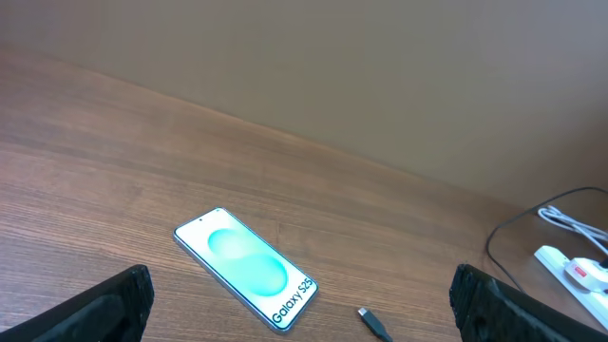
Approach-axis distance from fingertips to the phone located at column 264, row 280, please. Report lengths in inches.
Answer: 6.0 inches.
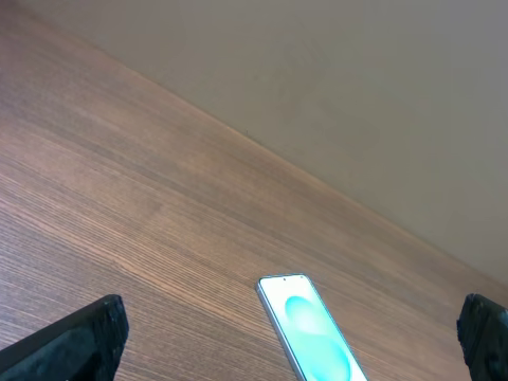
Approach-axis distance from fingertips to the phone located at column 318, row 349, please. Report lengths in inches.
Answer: 5.9 inches.
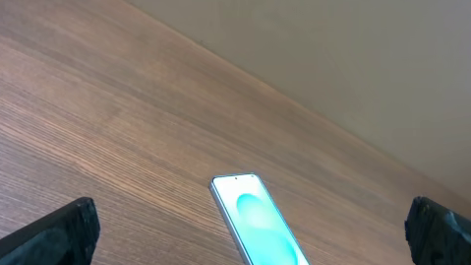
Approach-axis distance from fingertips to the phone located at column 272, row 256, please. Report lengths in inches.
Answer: 5.5 inches.
